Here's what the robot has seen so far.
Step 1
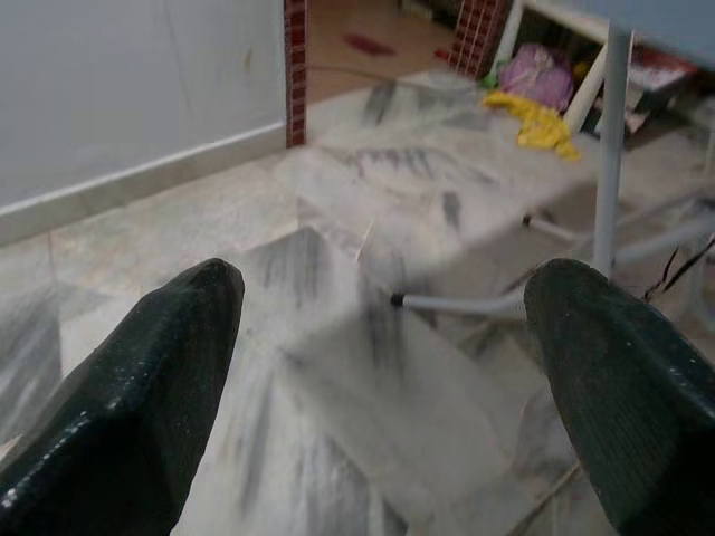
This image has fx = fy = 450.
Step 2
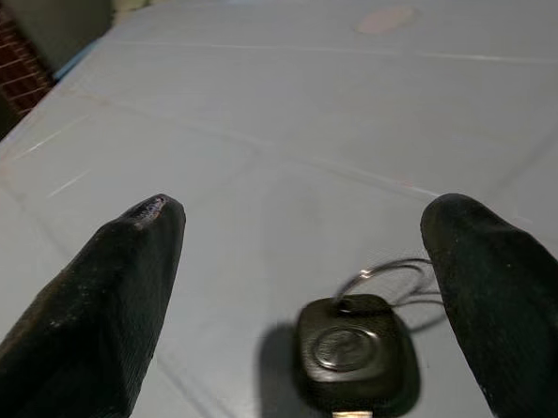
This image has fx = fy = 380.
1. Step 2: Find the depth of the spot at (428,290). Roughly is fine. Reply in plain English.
The spot at (428,290) has a depth from the camera of 0.13 m.
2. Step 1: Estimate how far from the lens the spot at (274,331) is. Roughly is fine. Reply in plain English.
From the lens, the spot at (274,331) is about 0.96 m away.
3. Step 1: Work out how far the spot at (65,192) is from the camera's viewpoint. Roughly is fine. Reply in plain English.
The spot at (65,192) sits 1.07 m from the camera.
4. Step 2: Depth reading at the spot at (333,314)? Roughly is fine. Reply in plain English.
The z-distance from the camera to the spot at (333,314) is 0.12 m.
